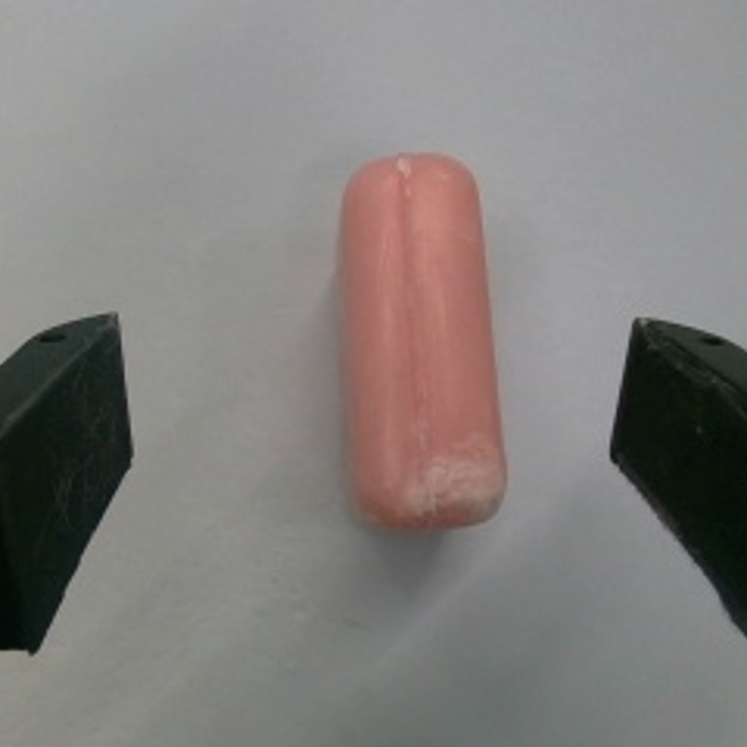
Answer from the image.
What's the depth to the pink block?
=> Approximately 13.0 centimeters.
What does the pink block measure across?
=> Approximately 2.9 centimeters.
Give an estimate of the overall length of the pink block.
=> Approximately 7.6 centimeters.
